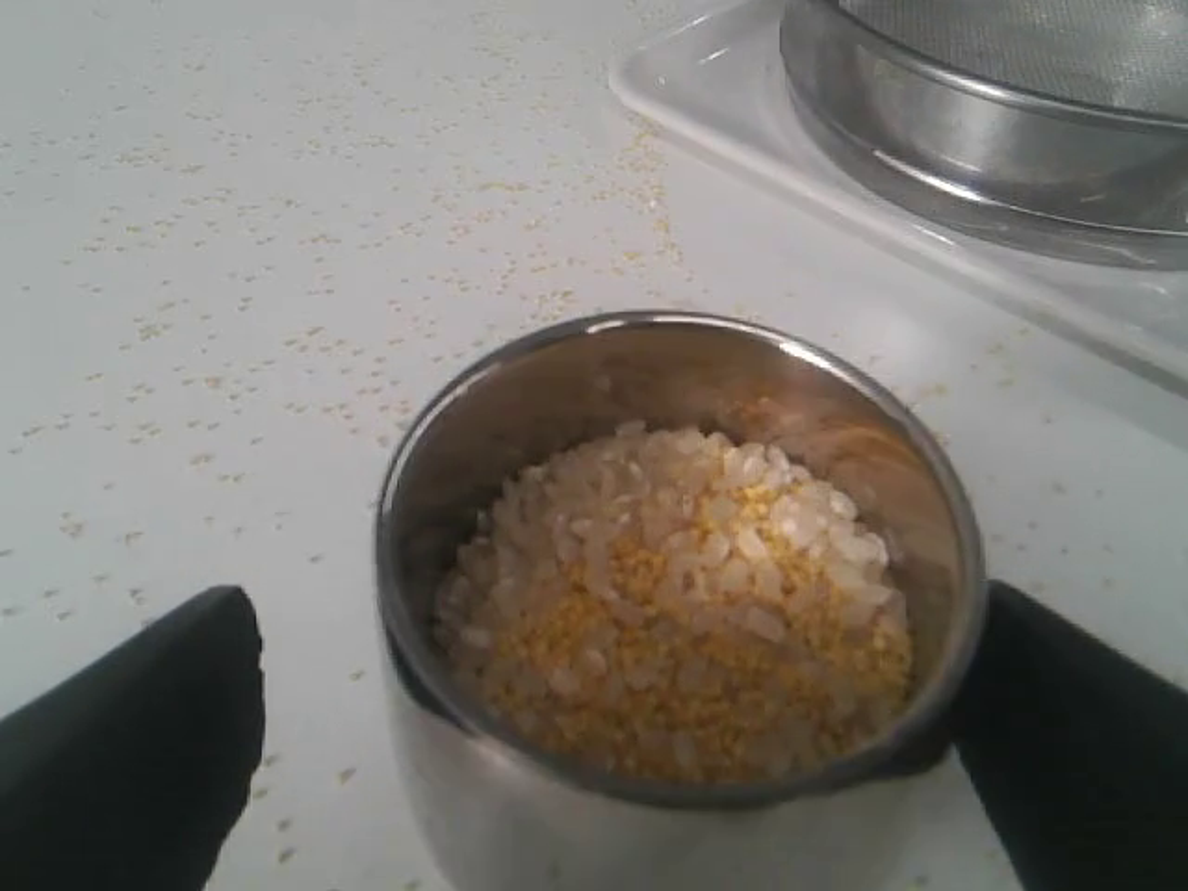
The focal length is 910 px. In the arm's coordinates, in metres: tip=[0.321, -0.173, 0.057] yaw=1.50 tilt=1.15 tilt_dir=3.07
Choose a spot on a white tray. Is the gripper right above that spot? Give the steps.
White tray: pixel (708, 78)
Where the gripper would land: (604, 647)
Gap right in the picture ≈ 0.038 m
Gap up in the picture ≈ 0.251 m
Picture right, in the arm's axes = (cos(yaw), sin(yaw)) = (cos(1.50), sin(1.50)) = (0.071, 0.997)
Picture up, in the arm's axes = (-sin(yaw), cos(yaw)) = (-0.997, 0.071)
Move = gap right × picture right + gap up × picture up = 0.038 × (0.071, 0.997) + 0.251 × (-0.997, 0.071) = (-0.248, 0.056) m
Goal = tip + move = (0.321, -0.173) + (-0.248, 0.056) = (0.073, -0.117) m
Distance to move = √((-0.248)² + 0.056²) = 0.254 m
Lined up (within 0.02 m)? 0.254 ≥ 0.02, so no
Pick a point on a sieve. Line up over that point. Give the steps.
Sieve: pixel (1016, 121)
Where the gripper would land: (604, 647)
Gap right in the picture ≈ 0.103 m
Gap up in the picture ≈ 0.151 m
Picture right, in the arm's axes = (cos(yaw), sin(yaw)) = (cos(1.50), sin(1.50)) = (0.071, 0.997)
Picture up, in the arm's axes = (-sin(yaw), cos(yaw)) = (-0.997, 0.071)
Move = gap right × picture right + gap up × picture up = 0.103 × (0.071, 0.997) + 0.151 × (-0.997, 0.071) = (-0.143, 0.113) m
Goal = tip + move = (0.321, -0.173) + (-0.143, 0.113) = (0.178, -0.060) m
Distance to move = √((-0.143)² + 0.113²) = 0.182 m
Lined up before the move (within 0.02 m)? 0.182 ≥ 0.02, so no
